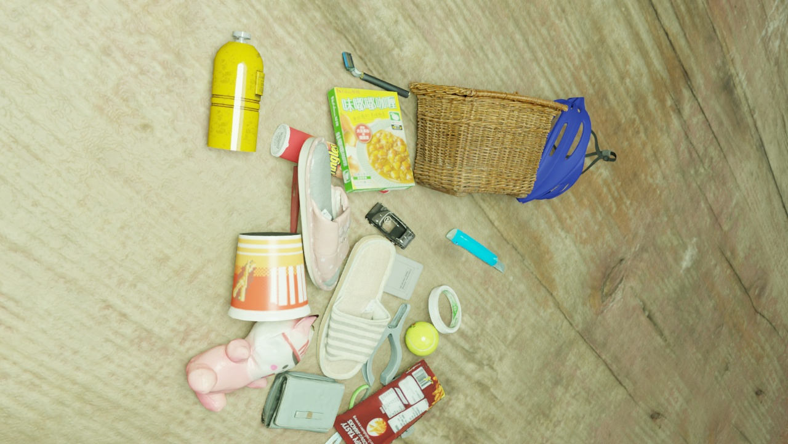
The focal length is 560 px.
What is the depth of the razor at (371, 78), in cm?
95.8
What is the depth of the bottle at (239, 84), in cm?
81.1
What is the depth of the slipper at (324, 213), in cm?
88.9
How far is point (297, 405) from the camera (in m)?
0.957
